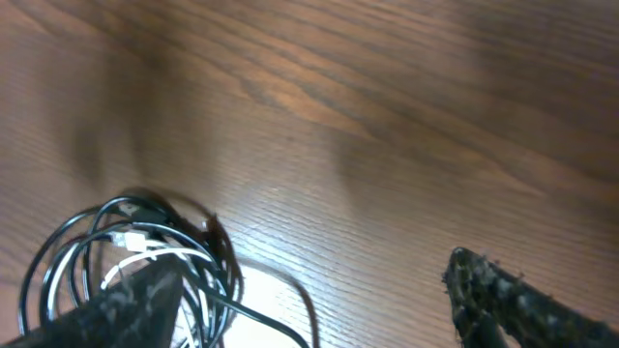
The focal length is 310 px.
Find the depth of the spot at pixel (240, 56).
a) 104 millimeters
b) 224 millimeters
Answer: b
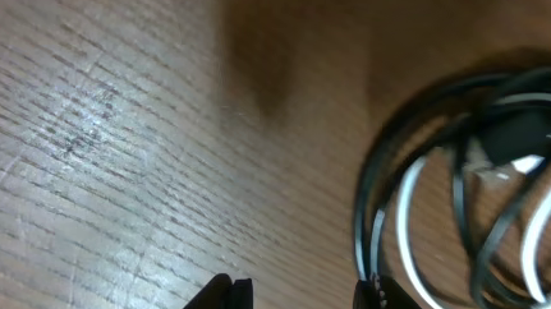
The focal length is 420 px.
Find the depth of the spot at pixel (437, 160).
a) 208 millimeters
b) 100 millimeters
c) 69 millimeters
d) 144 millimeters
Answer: d
